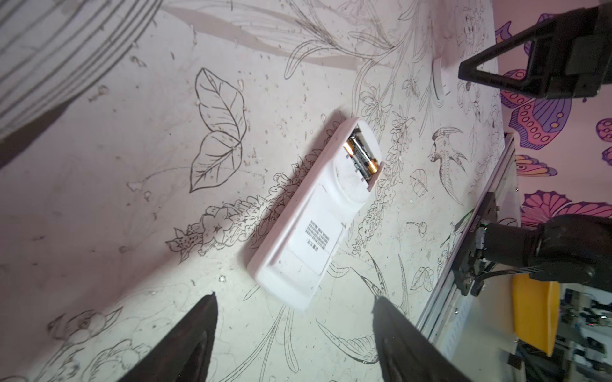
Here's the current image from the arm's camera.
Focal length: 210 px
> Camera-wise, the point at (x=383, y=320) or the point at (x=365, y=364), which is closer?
the point at (x=383, y=320)
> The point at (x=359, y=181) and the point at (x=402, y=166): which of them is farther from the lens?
the point at (x=402, y=166)
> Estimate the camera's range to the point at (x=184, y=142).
0.120 m
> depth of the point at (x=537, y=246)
0.313 m
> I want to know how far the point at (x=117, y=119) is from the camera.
0.103 m
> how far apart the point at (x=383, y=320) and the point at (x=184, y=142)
0.125 m
